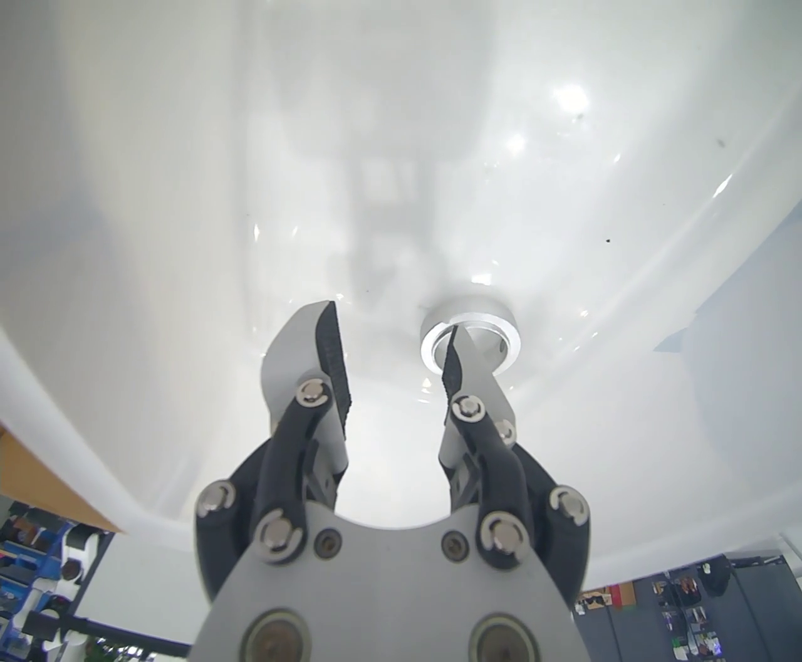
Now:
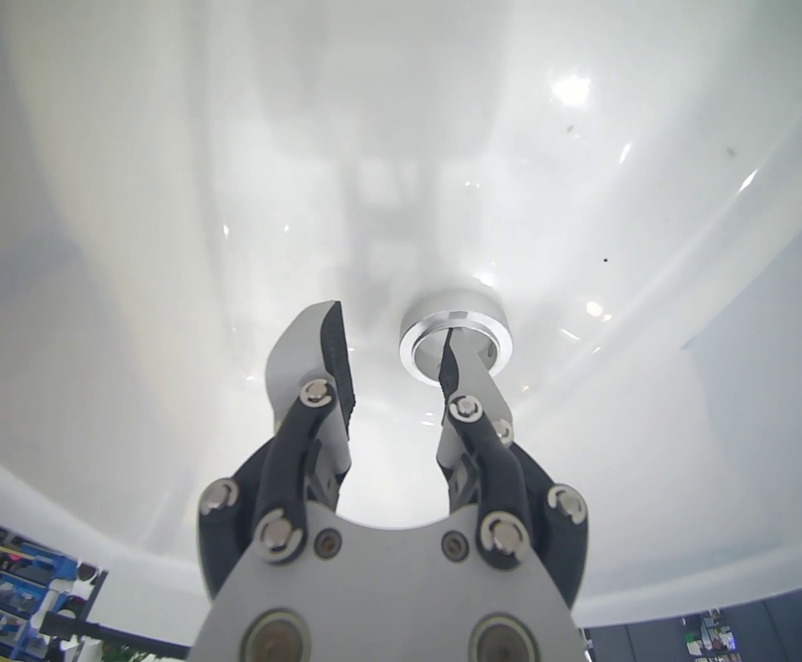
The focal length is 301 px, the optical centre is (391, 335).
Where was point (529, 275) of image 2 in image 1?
[531, 261]
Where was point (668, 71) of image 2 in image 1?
[662, 73]
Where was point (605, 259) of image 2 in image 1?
[601, 248]
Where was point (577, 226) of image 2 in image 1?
[576, 215]
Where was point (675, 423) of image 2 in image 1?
[665, 411]
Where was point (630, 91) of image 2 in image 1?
[627, 90]
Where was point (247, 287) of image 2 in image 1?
[261, 269]
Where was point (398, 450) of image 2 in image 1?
[398, 437]
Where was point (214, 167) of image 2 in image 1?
[237, 150]
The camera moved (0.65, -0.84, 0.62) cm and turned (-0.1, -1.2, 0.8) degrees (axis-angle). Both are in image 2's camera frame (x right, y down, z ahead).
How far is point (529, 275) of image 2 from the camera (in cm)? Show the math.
Same point in image 1: (531, 261)
Lens distortion: small
Without the rotation = (531, 261) rotated by (0.1, 1.2, -0.8) degrees = (538, 258)
Parallax in y = 258 - 275 = -17 px
Pixels from centre = 258 - 335 = -77 px
Depth = (focal length · move down - pixels from centre · move ahead) / parallax = (301 · (-0.84) - (-77) · 0.62) / (-17) = (-252.84 - (-47.74)) / (-17) = -205.1 / (-17) = 12.1 cm
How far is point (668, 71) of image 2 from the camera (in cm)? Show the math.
Same point in image 1: (662, 73)
Lens distortion: too large to triangulate
Depth by eye ≈ 7.1 cm
